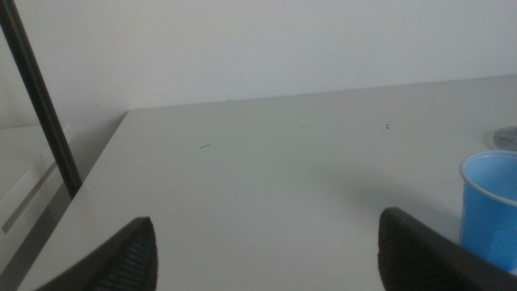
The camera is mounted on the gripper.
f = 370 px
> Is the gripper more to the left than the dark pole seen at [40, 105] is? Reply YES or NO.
NO.
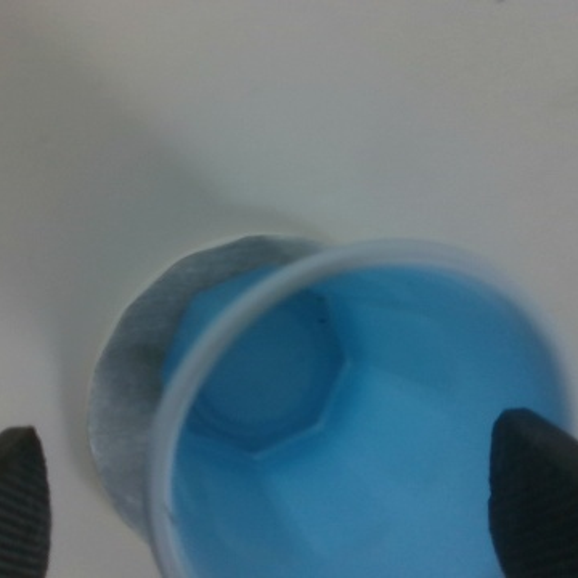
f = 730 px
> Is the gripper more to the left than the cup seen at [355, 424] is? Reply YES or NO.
YES.
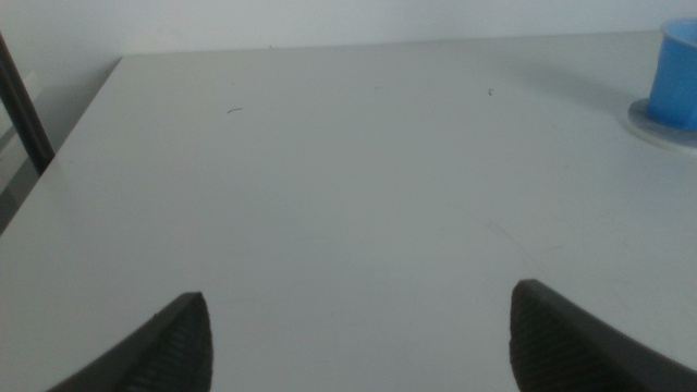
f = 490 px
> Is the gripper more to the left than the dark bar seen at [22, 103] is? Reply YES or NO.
NO.
